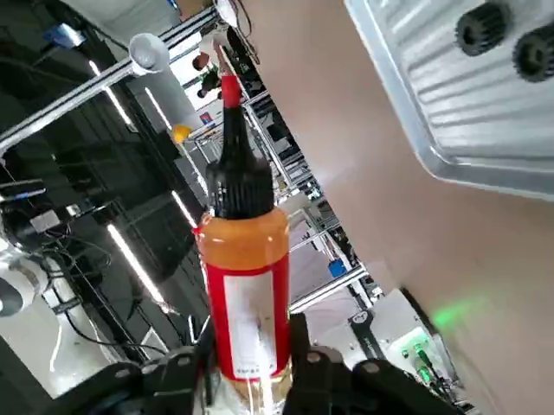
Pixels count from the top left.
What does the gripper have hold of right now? A bottle with a black cap
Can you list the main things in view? Bottle, black gripper, metal tray with black knobbed pieces, tabletop, robot arm parts, metal frames, ceiling lights
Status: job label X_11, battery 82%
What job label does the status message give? X_11
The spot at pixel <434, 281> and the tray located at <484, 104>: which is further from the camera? the spot at pixel <434, 281>
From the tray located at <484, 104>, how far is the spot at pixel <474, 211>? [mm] 117 mm
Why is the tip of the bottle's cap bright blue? The tip of the cap is red, not blue.
